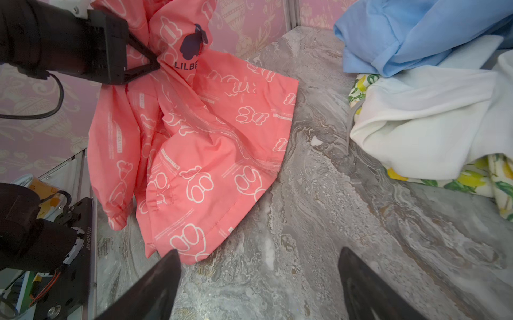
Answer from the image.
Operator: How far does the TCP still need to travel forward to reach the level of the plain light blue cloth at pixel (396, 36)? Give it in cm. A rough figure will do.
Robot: Close to 23 centimeters.
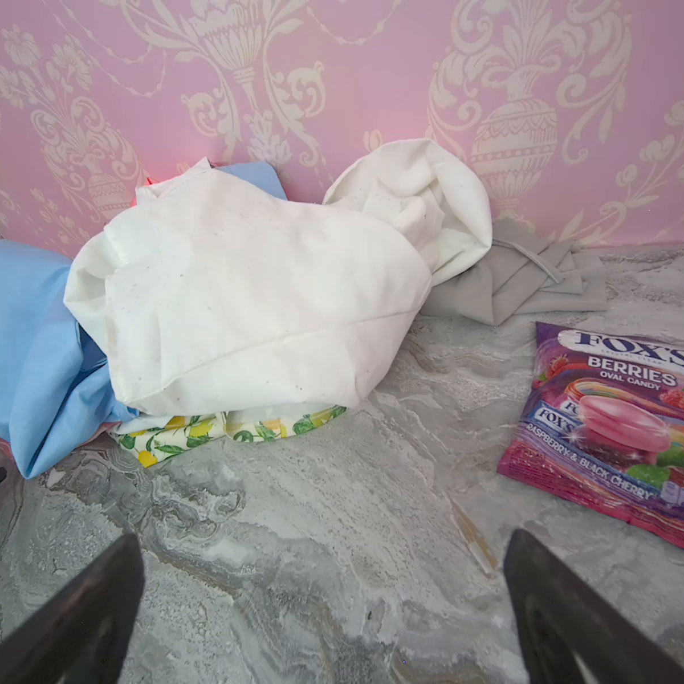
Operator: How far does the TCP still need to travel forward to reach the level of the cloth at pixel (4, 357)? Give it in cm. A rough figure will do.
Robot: Close to 23 centimeters.
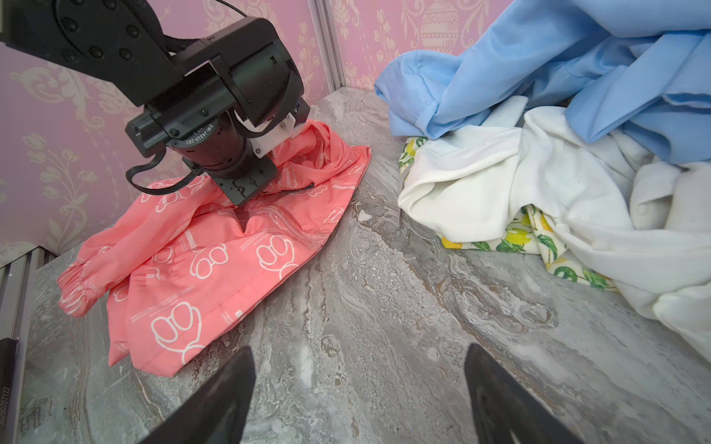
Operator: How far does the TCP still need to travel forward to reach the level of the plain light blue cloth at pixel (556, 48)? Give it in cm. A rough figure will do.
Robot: Close to 25 centimeters.
